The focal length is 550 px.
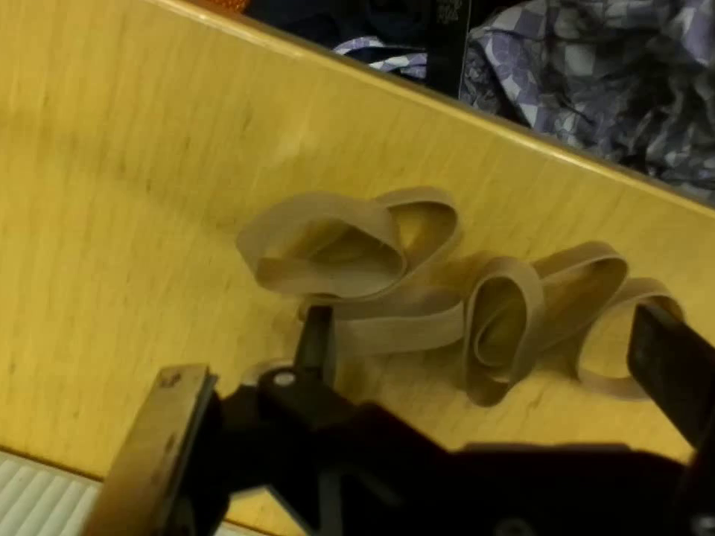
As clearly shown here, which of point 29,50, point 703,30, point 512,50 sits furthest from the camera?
point 512,50

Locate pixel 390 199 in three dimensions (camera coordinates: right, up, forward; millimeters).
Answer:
(10, 21, 165)

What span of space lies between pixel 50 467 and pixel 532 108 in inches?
11.63

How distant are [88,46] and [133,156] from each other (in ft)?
0.102

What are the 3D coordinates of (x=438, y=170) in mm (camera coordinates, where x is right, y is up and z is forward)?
(24, 29, 163)

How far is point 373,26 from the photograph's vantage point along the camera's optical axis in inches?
15.28

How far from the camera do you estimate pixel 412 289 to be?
178 mm

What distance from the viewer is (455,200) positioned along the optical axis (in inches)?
6.57

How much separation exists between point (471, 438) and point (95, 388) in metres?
0.139

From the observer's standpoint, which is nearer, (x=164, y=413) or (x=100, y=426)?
(x=164, y=413)

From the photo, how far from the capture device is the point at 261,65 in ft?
0.505

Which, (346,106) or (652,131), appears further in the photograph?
(652,131)

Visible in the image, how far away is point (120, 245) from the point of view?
0.178m

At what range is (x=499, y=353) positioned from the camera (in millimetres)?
179

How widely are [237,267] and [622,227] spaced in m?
0.123

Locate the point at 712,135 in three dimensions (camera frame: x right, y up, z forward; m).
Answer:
(0.159, 0.060, 0.236)

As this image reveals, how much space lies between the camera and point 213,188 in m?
0.169

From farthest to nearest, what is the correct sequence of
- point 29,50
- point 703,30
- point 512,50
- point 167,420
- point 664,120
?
point 512,50 > point 664,120 > point 703,30 > point 29,50 > point 167,420

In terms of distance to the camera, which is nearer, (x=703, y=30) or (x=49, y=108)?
(x=49, y=108)

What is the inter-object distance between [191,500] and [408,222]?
0.104 meters

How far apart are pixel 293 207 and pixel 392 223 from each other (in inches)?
1.17

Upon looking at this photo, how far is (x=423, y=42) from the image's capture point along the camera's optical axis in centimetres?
38.1

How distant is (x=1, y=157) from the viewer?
6.62 inches
